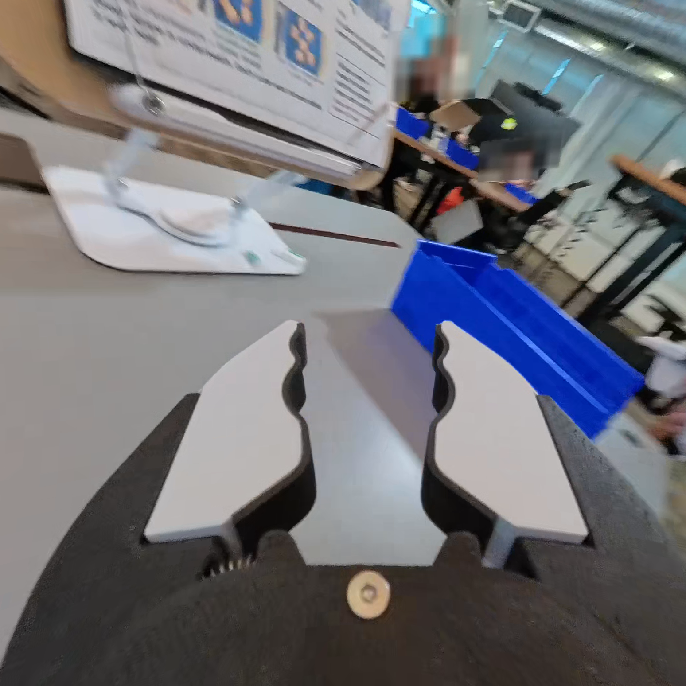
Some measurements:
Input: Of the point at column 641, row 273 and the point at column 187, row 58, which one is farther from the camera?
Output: The point at column 641, row 273
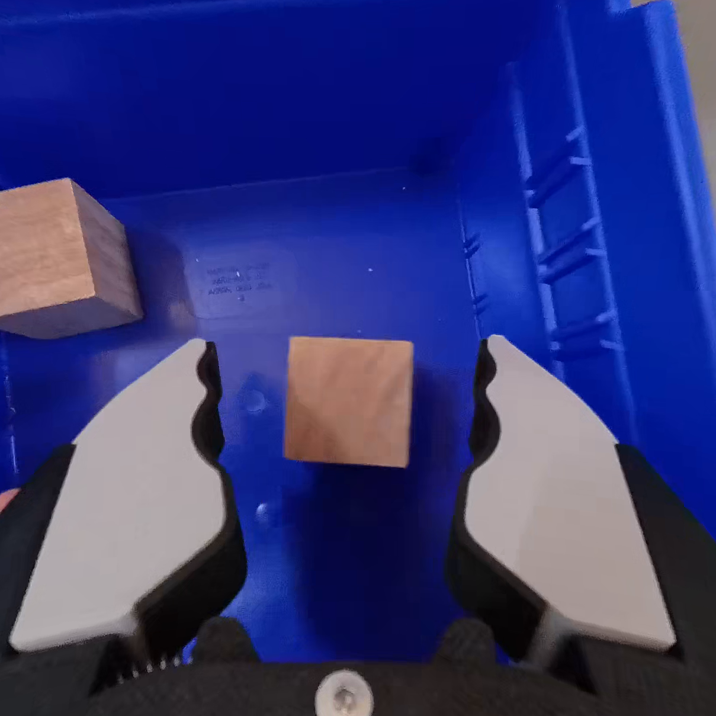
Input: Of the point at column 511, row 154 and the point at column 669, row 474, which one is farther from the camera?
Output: The point at column 511, row 154
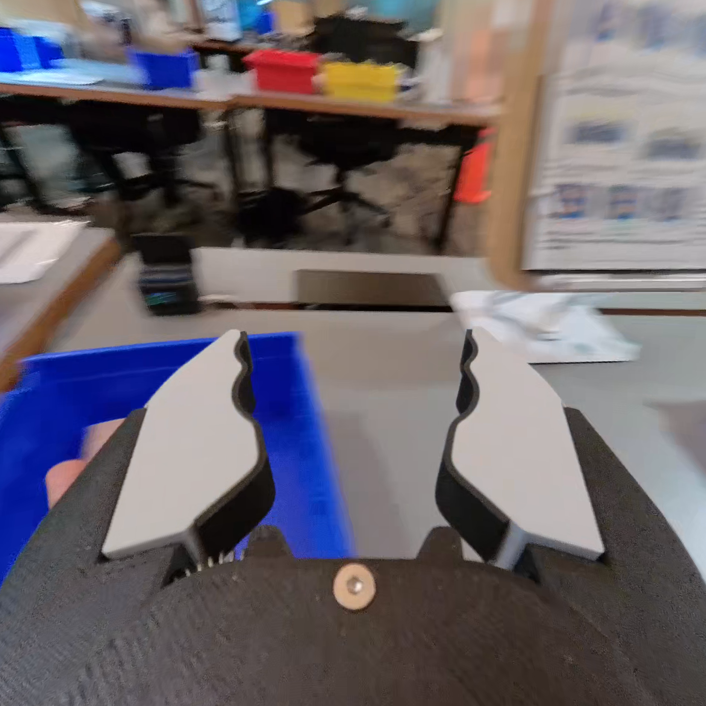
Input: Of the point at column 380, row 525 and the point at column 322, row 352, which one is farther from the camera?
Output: The point at column 322, row 352
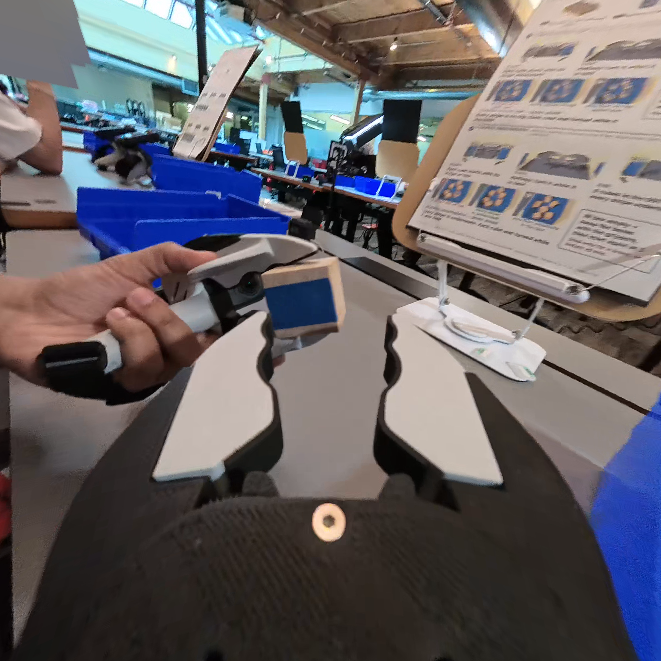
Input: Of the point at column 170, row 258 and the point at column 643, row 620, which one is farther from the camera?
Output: The point at column 170, row 258
